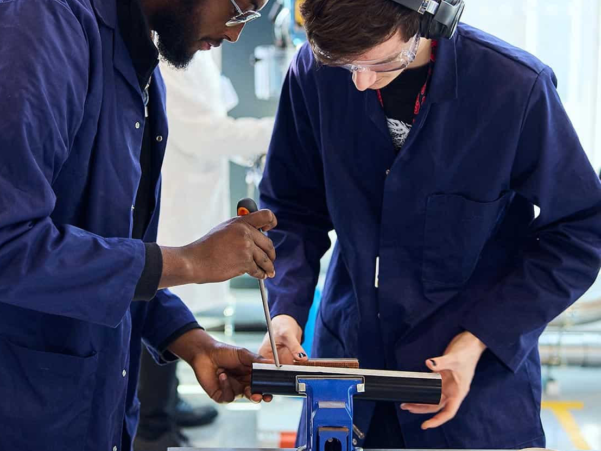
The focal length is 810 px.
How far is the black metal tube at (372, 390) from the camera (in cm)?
118.7
